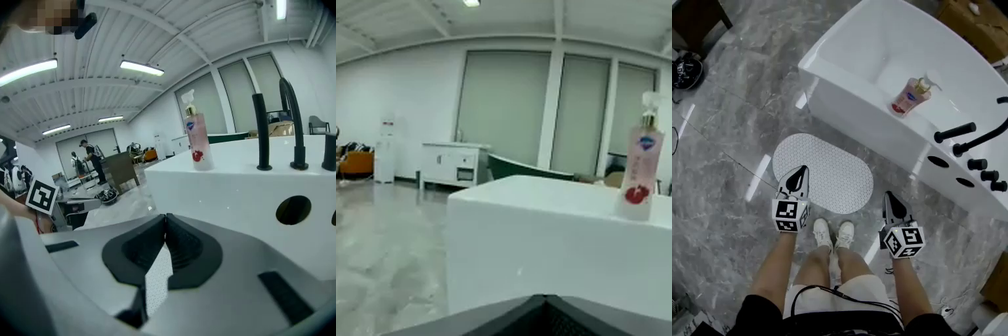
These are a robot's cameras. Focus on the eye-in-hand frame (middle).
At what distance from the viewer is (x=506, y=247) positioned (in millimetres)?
399

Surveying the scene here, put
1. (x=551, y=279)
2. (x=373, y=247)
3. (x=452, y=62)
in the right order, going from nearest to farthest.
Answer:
(x=551, y=279) → (x=373, y=247) → (x=452, y=62)

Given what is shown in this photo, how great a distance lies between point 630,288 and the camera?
32.5 cm

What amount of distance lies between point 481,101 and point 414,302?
11.067 feet

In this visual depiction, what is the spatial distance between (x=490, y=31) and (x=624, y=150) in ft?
10.133

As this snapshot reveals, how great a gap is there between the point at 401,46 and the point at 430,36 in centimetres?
69.9

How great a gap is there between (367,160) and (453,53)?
2686mm

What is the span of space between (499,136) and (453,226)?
320.7cm

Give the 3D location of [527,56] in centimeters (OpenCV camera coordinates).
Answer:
(36.8, -200.0, 341.2)

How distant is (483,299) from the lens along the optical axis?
0.419 m

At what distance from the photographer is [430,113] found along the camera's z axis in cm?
380.9

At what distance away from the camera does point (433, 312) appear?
72.1cm

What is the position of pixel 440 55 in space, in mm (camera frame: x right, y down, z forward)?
(-1279, -2203, 3763)

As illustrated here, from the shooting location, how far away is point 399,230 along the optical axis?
159.2 centimetres

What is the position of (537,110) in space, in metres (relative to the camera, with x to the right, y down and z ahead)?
(0.546, -0.989, 3.396)

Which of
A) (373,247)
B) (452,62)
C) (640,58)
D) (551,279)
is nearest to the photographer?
(551,279)

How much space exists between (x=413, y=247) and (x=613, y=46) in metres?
3.945

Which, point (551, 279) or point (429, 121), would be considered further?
point (429, 121)

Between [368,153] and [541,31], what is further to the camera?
[368,153]

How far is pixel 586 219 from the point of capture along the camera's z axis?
13.88 inches

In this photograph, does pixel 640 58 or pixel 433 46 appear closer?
pixel 640 58

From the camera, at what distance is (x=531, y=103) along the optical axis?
3.415 meters

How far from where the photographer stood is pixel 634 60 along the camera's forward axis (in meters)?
2.830
